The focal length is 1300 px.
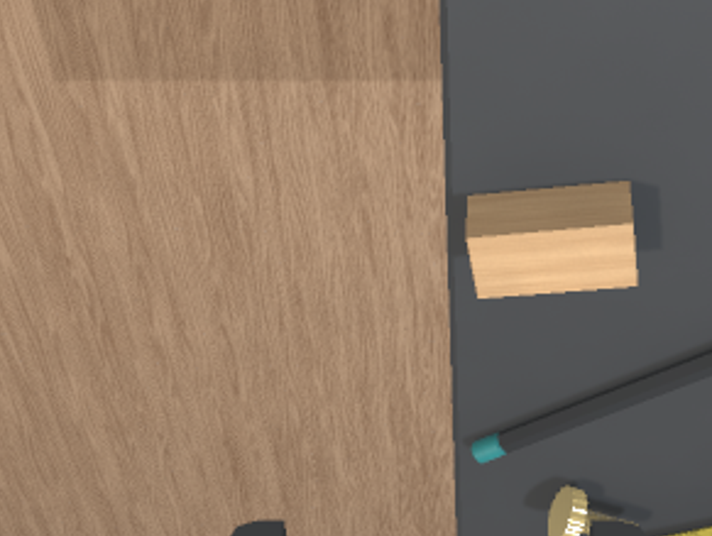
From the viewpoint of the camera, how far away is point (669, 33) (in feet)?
1.002

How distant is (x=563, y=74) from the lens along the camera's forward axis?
31.6 cm

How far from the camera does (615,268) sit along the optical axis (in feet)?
1.103

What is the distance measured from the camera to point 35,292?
136.4cm

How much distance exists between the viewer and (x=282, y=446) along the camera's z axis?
1.513m

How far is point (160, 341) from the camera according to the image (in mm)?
1401

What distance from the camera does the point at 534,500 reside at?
44.0 centimetres

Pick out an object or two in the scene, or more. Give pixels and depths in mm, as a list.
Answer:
- bolt (571,517): 418 mm
- block (551,241): 332 mm
- pencil (622,397): 389 mm
